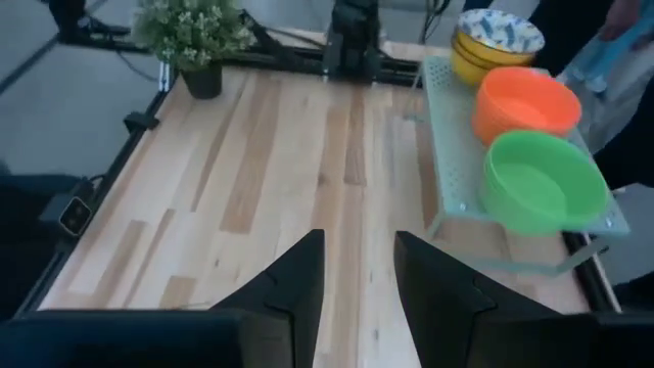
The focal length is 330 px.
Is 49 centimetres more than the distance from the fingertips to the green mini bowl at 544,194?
yes
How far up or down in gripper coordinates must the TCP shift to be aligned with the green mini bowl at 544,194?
down: 8.8 centimetres
